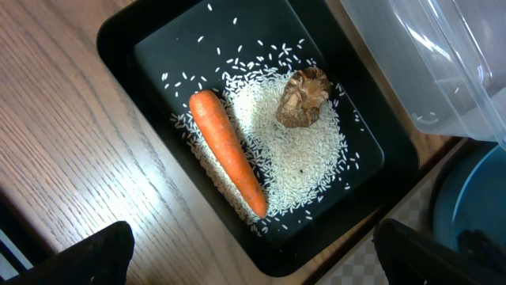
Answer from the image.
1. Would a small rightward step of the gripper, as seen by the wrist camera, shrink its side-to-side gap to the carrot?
No.
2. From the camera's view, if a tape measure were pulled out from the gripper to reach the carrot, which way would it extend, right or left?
Left.
